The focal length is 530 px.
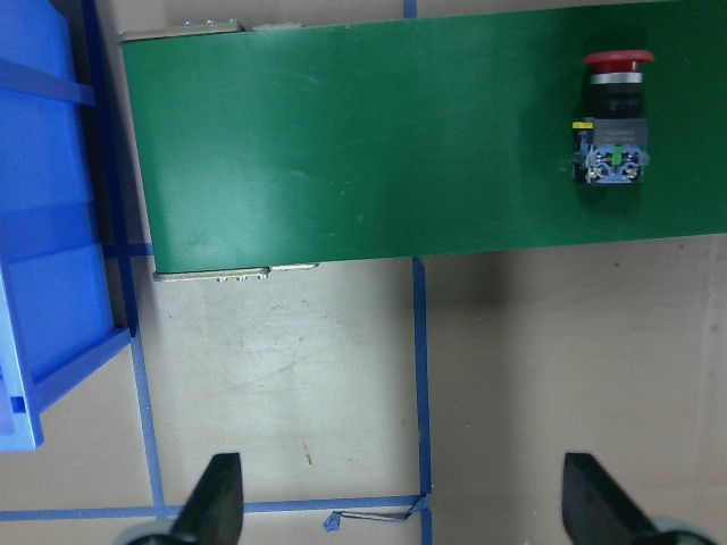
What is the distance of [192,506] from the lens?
0.380 feet

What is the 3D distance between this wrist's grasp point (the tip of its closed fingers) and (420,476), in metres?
0.335

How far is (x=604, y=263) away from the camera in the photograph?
43.0 centimetres

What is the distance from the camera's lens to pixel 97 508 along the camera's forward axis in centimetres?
47.7

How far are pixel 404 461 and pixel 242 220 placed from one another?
25.9cm

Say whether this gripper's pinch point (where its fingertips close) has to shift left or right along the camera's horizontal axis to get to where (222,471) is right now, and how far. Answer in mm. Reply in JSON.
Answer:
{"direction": "left", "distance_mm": 49}

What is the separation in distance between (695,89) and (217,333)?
39.2cm

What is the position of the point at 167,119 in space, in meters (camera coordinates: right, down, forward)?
(-0.130, -0.101, 0.343)

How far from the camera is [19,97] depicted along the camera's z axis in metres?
0.328

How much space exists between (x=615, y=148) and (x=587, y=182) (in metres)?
0.026

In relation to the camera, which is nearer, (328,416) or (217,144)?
(217,144)

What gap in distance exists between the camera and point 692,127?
343 mm

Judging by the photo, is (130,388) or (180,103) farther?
(130,388)

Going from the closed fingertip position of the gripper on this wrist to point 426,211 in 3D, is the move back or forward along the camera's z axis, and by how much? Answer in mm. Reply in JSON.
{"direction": "forward", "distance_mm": 194}

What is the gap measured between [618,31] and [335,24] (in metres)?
0.196

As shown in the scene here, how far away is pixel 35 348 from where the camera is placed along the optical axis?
1.088 ft

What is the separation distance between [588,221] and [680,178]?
0.066 metres

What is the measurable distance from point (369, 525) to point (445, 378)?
156mm

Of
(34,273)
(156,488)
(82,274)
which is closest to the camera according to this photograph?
(34,273)

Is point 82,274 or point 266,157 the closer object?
point 266,157

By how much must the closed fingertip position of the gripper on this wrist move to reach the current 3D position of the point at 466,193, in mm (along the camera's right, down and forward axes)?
(54, -112, 192)

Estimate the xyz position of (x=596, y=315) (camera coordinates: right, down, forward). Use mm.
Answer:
(192, 34, 439)

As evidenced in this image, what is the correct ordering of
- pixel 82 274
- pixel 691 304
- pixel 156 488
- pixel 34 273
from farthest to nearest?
pixel 156 488 → pixel 691 304 → pixel 82 274 → pixel 34 273

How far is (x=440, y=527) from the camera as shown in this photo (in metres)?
0.480

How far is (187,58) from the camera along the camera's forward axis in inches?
13.22

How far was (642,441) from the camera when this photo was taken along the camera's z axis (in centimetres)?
46.3

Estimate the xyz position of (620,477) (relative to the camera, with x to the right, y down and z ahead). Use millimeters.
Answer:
(227, 181, 470)
